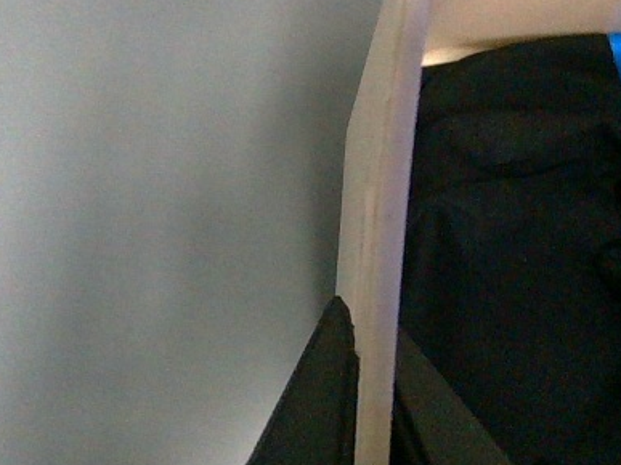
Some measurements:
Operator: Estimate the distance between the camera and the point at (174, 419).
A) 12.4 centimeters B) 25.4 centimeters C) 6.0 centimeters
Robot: B
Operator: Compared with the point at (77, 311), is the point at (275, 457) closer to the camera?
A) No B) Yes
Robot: B
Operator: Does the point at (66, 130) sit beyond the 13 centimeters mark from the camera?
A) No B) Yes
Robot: B
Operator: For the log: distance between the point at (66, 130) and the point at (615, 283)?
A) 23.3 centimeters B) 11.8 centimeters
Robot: A
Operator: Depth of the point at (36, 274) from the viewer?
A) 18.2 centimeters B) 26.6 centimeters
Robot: B
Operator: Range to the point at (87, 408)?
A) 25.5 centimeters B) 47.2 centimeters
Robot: A
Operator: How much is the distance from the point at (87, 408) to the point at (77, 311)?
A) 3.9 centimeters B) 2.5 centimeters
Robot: A
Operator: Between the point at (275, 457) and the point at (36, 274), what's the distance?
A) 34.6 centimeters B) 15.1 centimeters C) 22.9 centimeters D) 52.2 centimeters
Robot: C
